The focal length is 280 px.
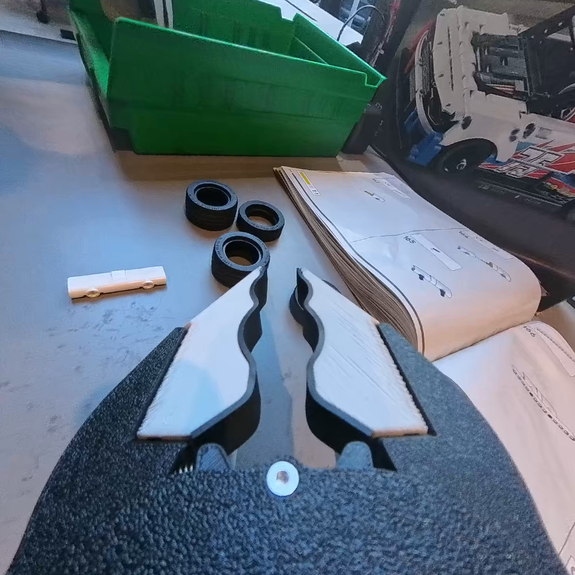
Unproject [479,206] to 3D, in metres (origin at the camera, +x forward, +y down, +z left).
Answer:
(0.352, -0.099, -0.235)

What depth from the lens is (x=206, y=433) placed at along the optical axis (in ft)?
0.202

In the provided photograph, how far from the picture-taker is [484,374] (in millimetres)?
202

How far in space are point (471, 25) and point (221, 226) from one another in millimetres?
369

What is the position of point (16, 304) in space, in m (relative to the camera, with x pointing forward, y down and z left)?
(0.161, 0.010, 0.159)

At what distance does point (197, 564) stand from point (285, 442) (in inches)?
5.04

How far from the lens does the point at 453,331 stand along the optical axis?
0.219 metres

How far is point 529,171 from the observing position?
30.7 centimetres

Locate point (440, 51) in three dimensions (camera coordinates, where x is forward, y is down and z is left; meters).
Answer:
(0.364, -0.292, -0.190)

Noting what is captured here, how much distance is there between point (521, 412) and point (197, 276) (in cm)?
25.8

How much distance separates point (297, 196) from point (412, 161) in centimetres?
22.5

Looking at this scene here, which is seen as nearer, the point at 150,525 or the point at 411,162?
the point at 150,525

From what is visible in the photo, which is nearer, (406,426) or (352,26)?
(406,426)

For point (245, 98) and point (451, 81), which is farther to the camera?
point (451, 81)

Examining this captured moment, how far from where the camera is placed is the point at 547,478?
0.176 metres

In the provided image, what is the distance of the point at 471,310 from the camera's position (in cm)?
23.1

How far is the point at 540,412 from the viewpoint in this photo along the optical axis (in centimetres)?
21.2

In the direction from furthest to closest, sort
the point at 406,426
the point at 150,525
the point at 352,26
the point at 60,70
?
the point at 352,26
the point at 60,70
the point at 406,426
the point at 150,525

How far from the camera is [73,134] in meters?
0.270

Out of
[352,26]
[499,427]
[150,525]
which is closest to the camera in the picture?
[150,525]

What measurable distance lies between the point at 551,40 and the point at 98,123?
450 millimetres

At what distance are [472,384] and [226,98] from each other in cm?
32.0

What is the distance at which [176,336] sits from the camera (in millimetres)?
90
